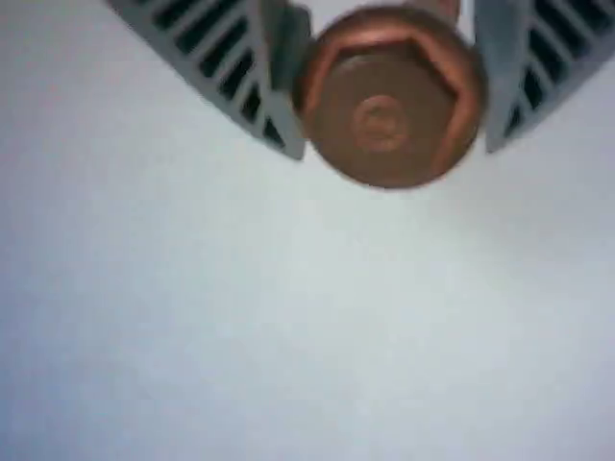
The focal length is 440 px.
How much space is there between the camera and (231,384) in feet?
0.635

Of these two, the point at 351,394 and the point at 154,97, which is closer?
the point at 154,97

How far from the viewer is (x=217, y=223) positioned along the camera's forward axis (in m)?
0.158

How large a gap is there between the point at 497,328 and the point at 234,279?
11.3 cm

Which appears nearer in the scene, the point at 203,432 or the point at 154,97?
the point at 154,97

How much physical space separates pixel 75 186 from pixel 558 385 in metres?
0.223

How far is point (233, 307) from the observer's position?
17.5 cm

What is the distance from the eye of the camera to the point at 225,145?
0.145 meters

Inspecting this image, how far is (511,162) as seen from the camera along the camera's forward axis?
0.505ft

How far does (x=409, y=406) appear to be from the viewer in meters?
0.205

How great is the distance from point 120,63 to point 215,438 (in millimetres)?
168

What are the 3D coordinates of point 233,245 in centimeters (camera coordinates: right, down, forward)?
(-2.4, 0.8, 16.3)

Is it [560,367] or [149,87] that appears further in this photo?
[560,367]

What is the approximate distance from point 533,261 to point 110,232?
16.1cm

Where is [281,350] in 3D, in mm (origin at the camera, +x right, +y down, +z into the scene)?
(-7, 53, 186)

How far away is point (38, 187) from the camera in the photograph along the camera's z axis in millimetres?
148

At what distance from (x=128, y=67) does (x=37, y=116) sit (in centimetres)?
3.4

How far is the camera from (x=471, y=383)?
0.200 metres

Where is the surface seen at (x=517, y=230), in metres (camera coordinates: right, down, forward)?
(0.083, 0.002, 0.166)

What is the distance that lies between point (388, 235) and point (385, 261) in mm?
11

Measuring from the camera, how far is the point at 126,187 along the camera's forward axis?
0.150 metres
